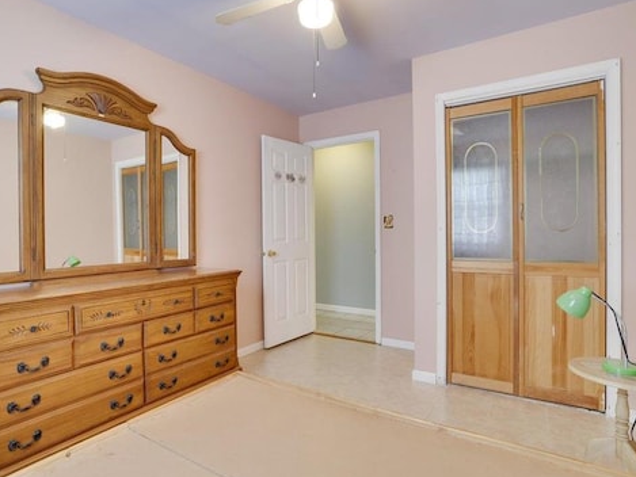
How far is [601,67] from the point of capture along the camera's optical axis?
2.57 m

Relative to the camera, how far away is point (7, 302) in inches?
65.8

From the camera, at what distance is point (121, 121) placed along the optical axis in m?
2.66

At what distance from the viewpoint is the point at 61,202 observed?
7.68 ft

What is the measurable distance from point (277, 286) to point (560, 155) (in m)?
2.67

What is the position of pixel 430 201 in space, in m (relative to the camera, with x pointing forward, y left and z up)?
(3.13, -0.87, 0.29)

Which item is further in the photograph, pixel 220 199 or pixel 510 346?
pixel 220 199

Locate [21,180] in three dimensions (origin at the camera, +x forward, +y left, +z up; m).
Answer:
(2.11, 1.69, 0.33)

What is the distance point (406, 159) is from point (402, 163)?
57mm

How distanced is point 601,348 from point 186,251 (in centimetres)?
301

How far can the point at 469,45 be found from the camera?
295 centimetres

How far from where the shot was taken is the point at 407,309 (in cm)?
410

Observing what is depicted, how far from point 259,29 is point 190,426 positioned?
2468 mm

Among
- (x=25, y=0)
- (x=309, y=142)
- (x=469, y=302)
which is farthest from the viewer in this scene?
(x=309, y=142)

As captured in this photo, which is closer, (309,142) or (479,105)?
(479,105)

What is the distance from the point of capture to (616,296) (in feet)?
8.52

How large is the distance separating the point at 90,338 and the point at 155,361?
0.46 meters

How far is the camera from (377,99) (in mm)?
4122

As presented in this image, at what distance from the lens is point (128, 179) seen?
2.76 meters

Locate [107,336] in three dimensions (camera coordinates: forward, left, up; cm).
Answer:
(209, 116, -54)

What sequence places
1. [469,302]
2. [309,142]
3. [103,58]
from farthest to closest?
1. [309,142]
2. [469,302]
3. [103,58]

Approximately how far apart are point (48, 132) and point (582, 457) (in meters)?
3.52

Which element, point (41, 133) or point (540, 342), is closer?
point (41, 133)
